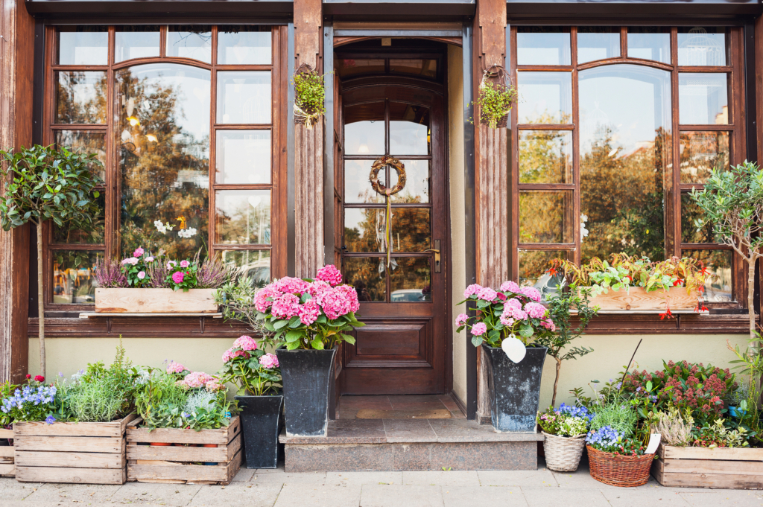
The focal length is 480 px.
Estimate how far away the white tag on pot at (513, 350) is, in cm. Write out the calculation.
Edge pixels: (504, 338), (522, 359)
Actual span ~ 18.1 cm
Span in pixels = sqrt((522 - 504)**2 + (359 - 338)**2) = 28 px
Distance = focal length * actual span / span in pixels = 480 * 18.1 / 28 = 310.3 cm
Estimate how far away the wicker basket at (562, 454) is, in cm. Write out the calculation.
Edge pixels: (543, 446), (584, 446)
Actual span ~ 27.4 cm
Span in pixels = 584 - 543 = 41 px
Distance = focal length * actual span / span in pixels = 480 * 27.4 / 41 = 320.8 cm
